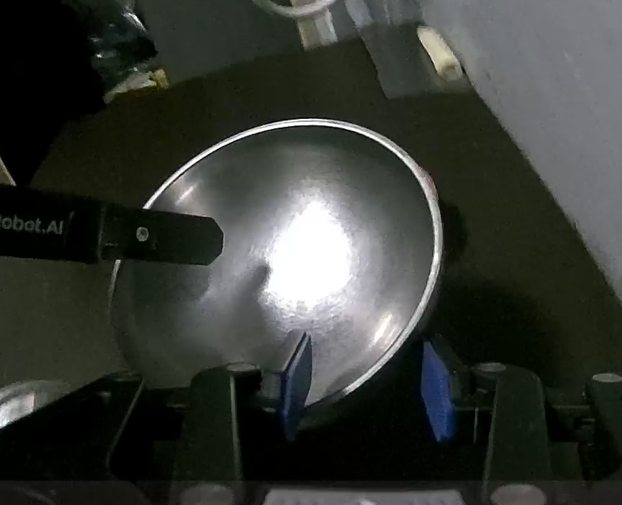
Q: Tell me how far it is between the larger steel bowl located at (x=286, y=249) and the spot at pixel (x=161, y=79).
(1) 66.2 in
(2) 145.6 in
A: (1)
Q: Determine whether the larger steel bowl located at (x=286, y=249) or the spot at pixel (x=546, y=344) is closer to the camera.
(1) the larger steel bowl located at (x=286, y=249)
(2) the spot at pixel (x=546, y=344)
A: (1)
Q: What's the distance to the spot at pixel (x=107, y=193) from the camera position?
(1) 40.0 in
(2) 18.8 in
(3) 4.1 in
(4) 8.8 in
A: (2)
